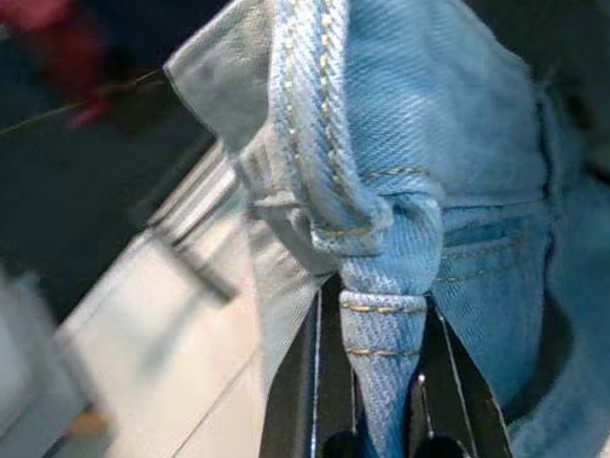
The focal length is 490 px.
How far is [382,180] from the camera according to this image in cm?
7.2

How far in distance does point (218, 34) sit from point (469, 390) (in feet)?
0.283

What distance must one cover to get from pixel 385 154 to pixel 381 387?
3.5 centimetres

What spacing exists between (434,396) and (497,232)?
0.219 ft

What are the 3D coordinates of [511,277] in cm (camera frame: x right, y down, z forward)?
(5.4, 1.3, 12.5)

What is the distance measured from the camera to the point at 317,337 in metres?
0.076

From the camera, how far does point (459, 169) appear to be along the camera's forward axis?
0.322ft

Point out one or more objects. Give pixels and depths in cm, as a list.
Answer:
- denim waistband (384, 330): 7.2 cm

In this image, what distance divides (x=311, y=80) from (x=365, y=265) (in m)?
0.028

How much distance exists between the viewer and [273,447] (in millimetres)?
67

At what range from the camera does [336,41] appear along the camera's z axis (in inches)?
2.69

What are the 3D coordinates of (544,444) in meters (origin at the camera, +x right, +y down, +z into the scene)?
(0.057, 0.052, 0.115)

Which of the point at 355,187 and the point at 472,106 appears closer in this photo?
the point at 355,187

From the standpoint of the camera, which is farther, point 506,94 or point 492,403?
point 506,94

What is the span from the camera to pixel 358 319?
7.3cm

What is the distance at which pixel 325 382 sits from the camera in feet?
0.234

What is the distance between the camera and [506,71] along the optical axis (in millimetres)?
117

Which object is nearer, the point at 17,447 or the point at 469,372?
the point at 469,372
